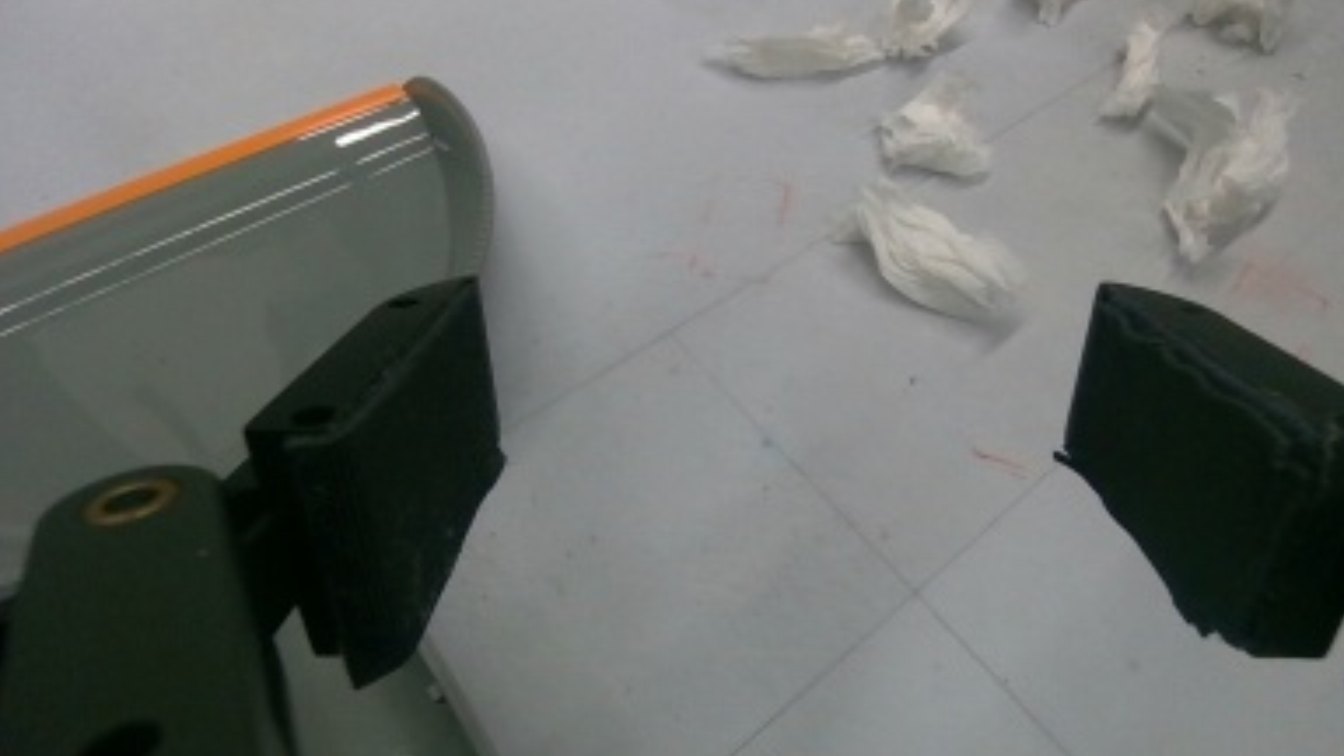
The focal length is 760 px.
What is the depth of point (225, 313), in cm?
20.6
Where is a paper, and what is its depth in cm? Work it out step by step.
Location: (932, 138)
Opposite edges: (880, 126), (971, 126)
Size in the image = 971 - 880 = 91 px
Actual size ≈ 3.1 cm
Distance from the camera = focal length × actual size / size in the image = 760 × 3.1 / 91 = 25.9 cm
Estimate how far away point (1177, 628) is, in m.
0.168
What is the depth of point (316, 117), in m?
0.241
